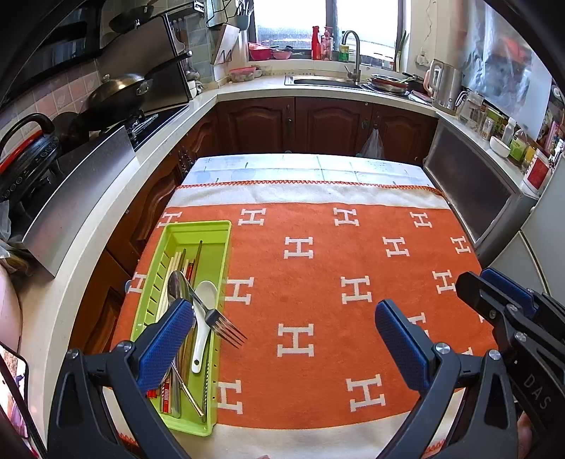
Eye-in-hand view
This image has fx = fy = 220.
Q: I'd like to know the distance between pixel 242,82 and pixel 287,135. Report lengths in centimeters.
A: 46.3 centimeters.
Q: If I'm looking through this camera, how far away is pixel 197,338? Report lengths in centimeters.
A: 24.5 centimeters.
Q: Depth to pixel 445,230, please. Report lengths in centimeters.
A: 37.3 centimeters.
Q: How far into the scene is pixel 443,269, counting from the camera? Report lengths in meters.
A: 0.313 meters.
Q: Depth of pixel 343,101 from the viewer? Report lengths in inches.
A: 31.8 inches.
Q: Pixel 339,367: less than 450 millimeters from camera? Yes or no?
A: Yes.
